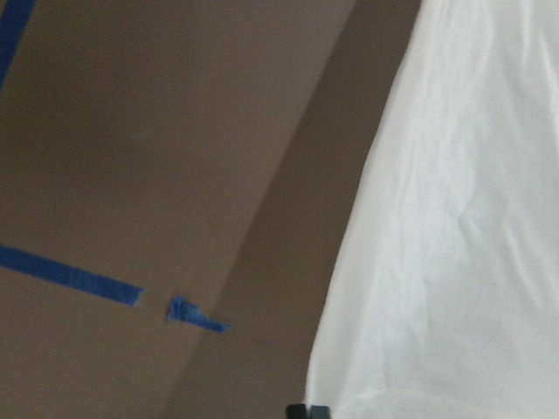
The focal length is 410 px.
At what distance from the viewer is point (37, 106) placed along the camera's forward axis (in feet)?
0.620

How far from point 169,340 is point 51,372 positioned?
2.32 inches

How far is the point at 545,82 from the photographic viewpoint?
0.255m

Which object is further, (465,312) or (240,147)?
(465,312)

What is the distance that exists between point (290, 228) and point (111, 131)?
0.103 m

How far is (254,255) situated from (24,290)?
0.372 ft

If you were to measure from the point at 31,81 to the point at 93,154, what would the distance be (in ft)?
0.137

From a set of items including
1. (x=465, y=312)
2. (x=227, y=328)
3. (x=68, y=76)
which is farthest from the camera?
(x=465, y=312)

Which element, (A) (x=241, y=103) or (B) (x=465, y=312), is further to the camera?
(B) (x=465, y=312)

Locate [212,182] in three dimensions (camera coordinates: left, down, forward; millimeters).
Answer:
(35, -16, 211)

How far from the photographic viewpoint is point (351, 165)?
22.7cm

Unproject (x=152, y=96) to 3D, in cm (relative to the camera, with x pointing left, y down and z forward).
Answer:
(6.3, -5.7, 20.0)

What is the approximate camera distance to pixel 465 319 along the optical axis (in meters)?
0.250

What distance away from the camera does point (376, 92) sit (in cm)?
22.6

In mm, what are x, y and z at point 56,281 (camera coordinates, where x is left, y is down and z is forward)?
(109, 34, 198)

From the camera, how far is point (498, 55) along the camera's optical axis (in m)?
0.252

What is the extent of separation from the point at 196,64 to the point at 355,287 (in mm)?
142

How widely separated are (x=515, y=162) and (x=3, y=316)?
30.1 cm

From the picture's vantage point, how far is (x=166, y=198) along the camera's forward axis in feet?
0.677

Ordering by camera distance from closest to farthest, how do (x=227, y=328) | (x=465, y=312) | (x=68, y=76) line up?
(x=68, y=76), (x=227, y=328), (x=465, y=312)

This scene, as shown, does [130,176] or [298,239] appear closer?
[130,176]

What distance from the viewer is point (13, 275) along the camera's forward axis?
194 millimetres

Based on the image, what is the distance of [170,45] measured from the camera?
199mm
